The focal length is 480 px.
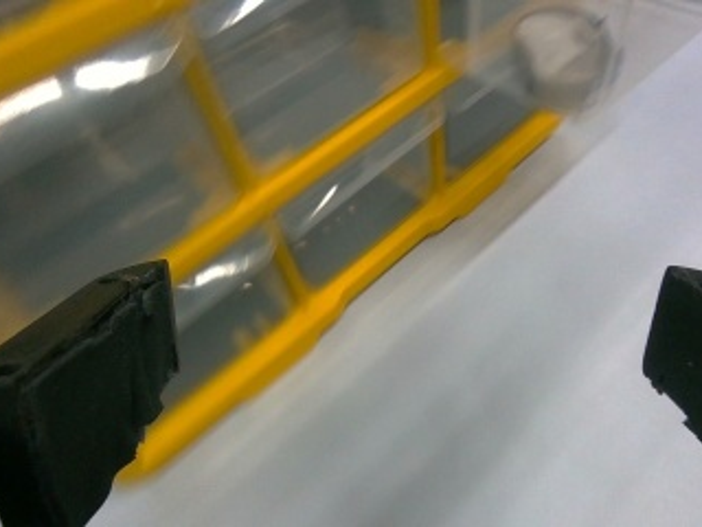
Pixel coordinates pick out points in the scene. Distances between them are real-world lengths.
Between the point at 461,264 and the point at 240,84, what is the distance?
0.616ft

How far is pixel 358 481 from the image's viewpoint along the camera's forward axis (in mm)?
249

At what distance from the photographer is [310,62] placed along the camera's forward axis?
21.9 cm

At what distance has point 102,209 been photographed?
0.18 meters

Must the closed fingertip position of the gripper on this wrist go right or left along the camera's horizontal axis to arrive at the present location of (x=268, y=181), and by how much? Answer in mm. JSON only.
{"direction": "left", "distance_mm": 51}

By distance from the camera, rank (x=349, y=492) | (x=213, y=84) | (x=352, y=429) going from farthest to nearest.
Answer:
1. (x=352, y=429)
2. (x=349, y=492)
3. (x=213, y=84)

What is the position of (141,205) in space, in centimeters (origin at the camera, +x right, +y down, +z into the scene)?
(-8.2, -2.3, 18.8)

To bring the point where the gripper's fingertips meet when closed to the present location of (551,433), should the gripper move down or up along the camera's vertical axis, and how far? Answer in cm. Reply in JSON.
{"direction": "down", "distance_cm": 8.2}

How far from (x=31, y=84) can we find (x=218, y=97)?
63 millimetres

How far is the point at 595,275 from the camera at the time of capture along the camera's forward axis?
296mm

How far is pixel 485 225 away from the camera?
337 mm

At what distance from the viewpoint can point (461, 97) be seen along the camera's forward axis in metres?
0.27

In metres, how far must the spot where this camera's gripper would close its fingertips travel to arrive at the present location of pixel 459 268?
0.21

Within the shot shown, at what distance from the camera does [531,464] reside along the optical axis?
0.781 feet

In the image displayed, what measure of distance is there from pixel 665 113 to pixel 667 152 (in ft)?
0.16

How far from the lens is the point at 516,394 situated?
0.855 feet

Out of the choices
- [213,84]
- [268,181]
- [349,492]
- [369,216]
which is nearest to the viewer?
[213,84]

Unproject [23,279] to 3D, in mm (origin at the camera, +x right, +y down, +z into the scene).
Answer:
(-117, 6, 173)

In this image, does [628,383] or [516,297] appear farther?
[516,297]

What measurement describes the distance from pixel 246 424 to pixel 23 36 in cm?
21.5

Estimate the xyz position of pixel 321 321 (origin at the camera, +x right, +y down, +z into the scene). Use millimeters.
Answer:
(-18, 35, 292)

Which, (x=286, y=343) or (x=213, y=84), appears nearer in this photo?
(x=213, y=84)

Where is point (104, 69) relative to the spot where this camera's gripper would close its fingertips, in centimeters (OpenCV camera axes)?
(-9.3, -7.0, 4.3)

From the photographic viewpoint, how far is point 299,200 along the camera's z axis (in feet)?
0.76

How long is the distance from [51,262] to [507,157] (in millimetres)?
288

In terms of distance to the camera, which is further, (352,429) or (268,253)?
(352,429)

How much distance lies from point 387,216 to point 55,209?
0.611ft
